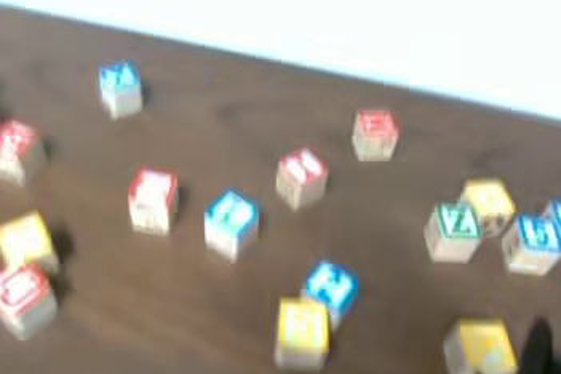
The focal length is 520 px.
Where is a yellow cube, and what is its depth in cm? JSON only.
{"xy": [23, 234], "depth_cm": 35.4}
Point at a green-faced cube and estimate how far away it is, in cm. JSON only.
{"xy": [453, 226], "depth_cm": 38.5}
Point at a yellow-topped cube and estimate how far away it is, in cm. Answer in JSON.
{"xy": [477, 344], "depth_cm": 32.5}
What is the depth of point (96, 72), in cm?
51.9
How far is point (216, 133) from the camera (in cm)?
47.5
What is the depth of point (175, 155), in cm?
45.4
